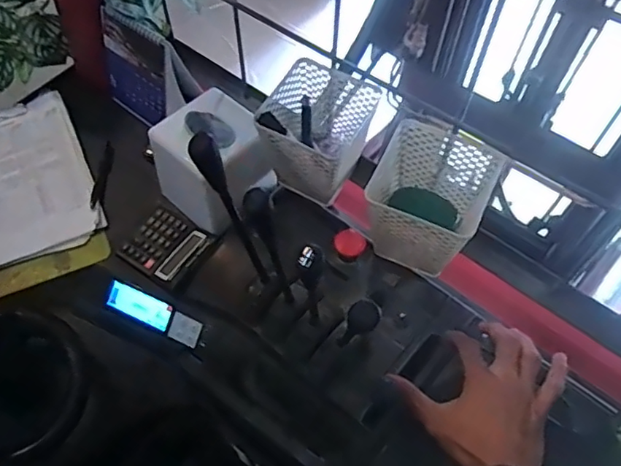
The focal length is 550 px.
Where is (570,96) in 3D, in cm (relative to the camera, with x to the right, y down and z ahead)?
(71.4, -38.0, 163.0)

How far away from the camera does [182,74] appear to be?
830mm

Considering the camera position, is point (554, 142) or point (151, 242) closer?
point (151, 242)

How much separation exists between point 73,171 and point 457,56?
4.217 ft

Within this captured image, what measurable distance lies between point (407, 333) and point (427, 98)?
135.2 cm

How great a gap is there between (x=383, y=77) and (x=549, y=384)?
1.631 m

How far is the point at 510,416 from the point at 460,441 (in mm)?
57

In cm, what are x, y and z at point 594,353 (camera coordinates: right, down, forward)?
(37.8, 16.3, 79.1)

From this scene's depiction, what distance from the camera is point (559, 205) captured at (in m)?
1.940

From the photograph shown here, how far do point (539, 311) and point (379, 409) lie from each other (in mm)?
341

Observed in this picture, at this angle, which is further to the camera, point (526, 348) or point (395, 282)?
point (395, 282)

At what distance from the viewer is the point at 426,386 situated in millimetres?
630

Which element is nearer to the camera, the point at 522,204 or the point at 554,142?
the point at 554,142

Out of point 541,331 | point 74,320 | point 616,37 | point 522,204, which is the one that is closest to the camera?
point 74,320

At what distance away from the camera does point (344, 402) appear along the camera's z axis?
0.637 metres

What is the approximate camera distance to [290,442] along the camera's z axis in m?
0.523

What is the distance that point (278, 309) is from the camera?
66.1 cm

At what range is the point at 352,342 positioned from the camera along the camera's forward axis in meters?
0.634

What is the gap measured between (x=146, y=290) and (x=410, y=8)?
1352mm

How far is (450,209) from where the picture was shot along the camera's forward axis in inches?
27.81

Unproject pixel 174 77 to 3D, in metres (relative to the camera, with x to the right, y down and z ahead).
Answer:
(-0.206, -0.235, 0.815)

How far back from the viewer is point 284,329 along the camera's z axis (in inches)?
25.80

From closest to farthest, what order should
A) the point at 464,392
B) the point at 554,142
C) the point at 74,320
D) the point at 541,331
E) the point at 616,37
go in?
1. the point at 464,392
2. the point at 74,320
3. the point at 541,331
4. the point at 616,37
5. the point at 554,142
